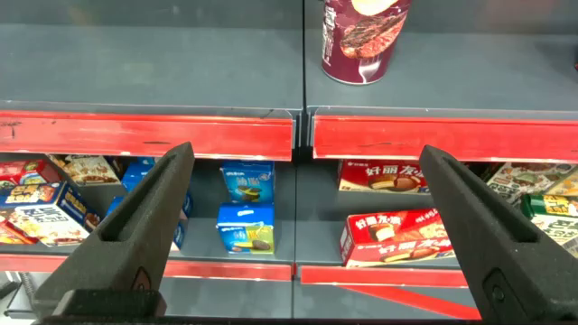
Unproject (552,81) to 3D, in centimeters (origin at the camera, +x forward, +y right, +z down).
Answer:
(27.5, 24.9, -7.6)

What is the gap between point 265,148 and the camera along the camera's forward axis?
27.7 centimetres

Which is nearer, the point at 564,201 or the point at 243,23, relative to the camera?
the point at 243,23

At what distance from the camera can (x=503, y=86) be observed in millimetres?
272

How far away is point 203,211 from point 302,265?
0.765 ft

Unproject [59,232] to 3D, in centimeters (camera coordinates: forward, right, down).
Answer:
(56.9, -44.6, 13.8)

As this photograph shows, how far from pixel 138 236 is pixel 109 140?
24.8cm

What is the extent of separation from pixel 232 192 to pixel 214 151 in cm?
32.0

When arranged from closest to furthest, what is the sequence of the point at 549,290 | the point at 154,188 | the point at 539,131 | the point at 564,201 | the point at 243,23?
1. the point at 549,290
2. the point at 154,188
3. the point at 539,131
4. the point at 243,23
5. the point at 564,201

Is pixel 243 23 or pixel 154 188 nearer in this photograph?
pixel 154 188

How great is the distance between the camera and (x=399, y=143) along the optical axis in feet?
0.870

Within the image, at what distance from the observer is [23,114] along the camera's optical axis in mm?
270

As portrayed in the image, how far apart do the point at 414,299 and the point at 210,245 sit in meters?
0.430

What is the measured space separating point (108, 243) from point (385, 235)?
0.481 m

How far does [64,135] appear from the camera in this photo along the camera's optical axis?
0.282m

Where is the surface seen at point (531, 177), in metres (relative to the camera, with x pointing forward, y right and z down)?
(0.483, 0.404, 0.025)

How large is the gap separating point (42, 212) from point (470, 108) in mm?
662

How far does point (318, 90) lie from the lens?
274mm

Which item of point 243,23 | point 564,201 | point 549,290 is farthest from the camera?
point 564,201

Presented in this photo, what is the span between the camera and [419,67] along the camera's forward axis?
0.957ft

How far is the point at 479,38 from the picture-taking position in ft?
1.047

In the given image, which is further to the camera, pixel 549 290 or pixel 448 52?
pixel 448 52

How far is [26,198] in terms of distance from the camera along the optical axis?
0.511 metres
